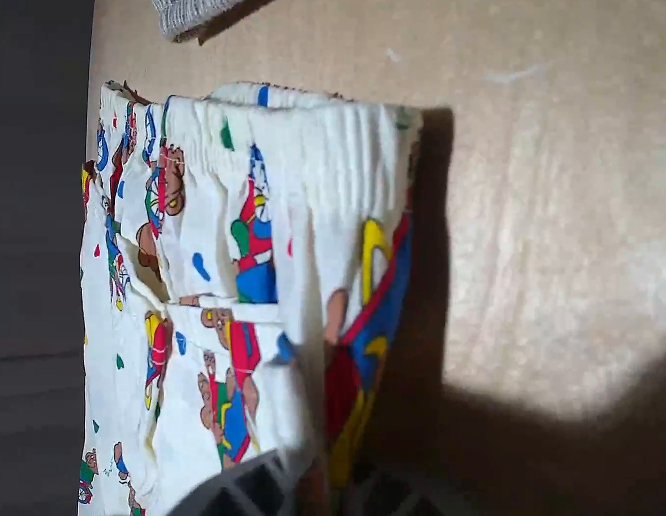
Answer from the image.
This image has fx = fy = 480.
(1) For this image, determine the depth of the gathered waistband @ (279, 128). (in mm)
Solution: 101 millimeters
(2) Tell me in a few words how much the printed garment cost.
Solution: Can't tell from the photo
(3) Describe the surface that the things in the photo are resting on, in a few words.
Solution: A light brown, wood-like surface
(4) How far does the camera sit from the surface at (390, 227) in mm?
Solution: 88 millimeters
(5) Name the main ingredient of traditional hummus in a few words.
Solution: Chickpeas
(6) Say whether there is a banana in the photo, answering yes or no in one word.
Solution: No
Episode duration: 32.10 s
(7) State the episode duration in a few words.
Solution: 32.10 s
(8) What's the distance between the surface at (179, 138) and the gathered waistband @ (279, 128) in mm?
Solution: 68 millimeters
